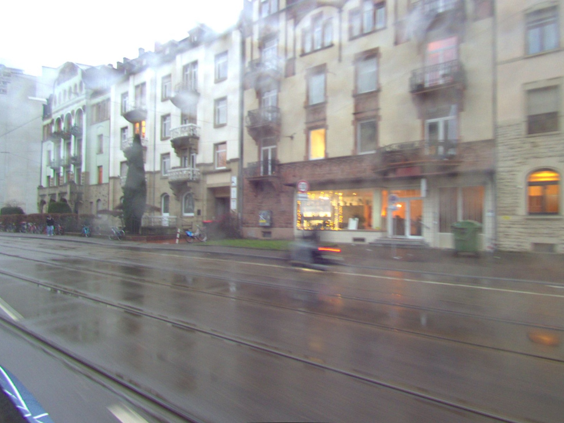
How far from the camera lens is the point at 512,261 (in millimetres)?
12728

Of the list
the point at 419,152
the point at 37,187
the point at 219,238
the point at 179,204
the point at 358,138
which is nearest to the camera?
the point at 419,152

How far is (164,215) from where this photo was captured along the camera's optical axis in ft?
107

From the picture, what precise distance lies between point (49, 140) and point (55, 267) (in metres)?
48.2

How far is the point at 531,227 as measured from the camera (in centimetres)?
1506

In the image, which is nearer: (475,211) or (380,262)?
(380,262)

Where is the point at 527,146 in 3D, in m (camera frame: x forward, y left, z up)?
(15.23, -10.85, 2.80)

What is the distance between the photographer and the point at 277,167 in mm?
24017

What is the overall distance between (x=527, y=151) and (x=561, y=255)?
448 cm

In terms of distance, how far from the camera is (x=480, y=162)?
16379mm

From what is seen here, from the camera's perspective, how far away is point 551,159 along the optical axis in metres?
14.7

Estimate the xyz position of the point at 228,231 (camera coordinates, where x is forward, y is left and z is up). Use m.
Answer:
(24.55, 3.69, -1.33)

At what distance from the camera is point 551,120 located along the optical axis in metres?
15.0

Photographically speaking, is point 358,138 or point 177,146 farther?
point 177,146

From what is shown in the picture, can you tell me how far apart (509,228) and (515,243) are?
664 mm

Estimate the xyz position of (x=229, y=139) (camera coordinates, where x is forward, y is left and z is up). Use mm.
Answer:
(27214, 4024, 5419)

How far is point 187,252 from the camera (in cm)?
1805

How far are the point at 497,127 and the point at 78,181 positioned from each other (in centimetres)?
4387

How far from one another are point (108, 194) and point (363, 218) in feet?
93.4

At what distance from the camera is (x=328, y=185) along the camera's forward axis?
21.5 m

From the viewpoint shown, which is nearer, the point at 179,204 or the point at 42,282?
the point at 42,282

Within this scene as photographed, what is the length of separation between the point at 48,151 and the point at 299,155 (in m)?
43.0

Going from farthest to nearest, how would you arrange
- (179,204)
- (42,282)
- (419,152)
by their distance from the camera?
(179,204) > (419,152) > (42,282)
